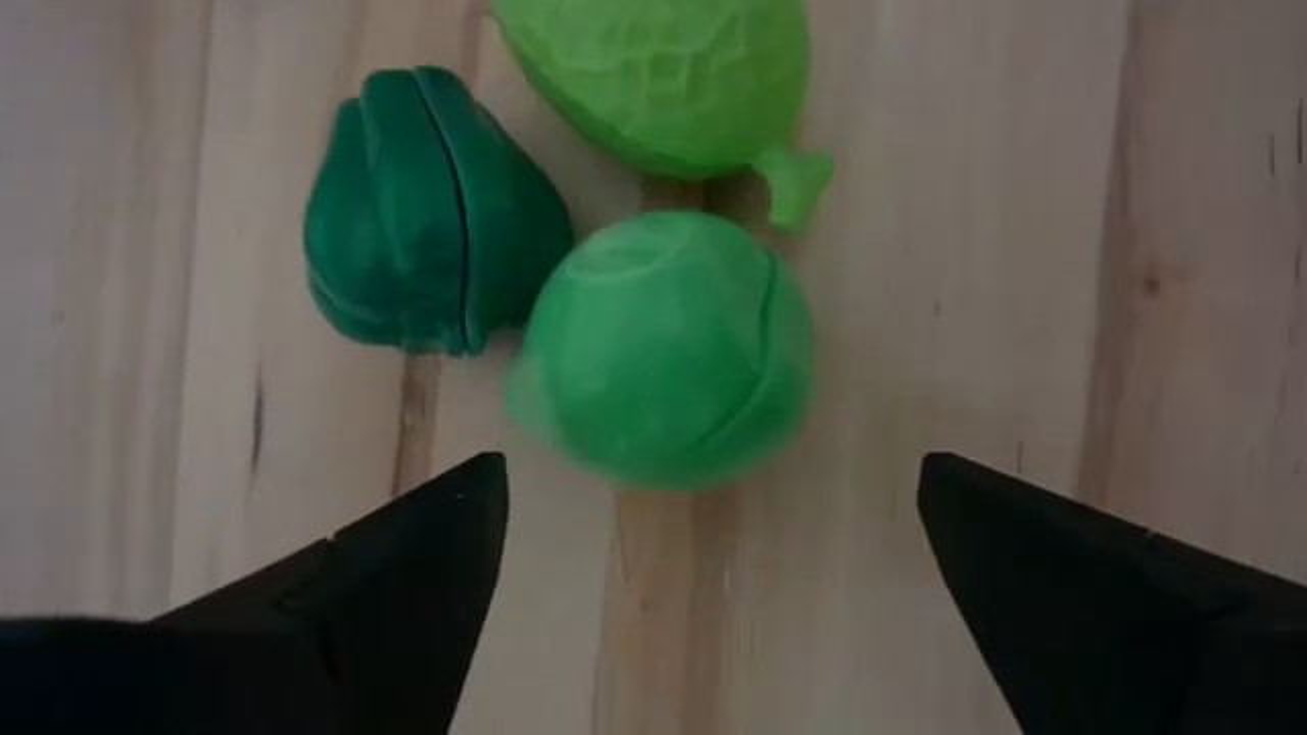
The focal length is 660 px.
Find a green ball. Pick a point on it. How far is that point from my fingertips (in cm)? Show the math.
Where the fingertips would meet: pixel (719, 490), depth: about 11.0 cm
Green ball: pixel (660, 376), depth: about 9.8 cm
Ahead = object depth - fingertip depth = 9.8 - 11.0 = -1.2 cm
Right of the fingertips: about -1.0 cm
Down from the fingertips: about -1.9 cm
Straight-line distance = sqrt(ahead^2 + right^2 + down^2) = sqrt((-1.2)^2 + (-1.0)^2 + (-1.9)^2) = 2.5 cm
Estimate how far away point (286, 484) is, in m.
0.16
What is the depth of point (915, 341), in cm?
13.4
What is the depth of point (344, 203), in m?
0.11
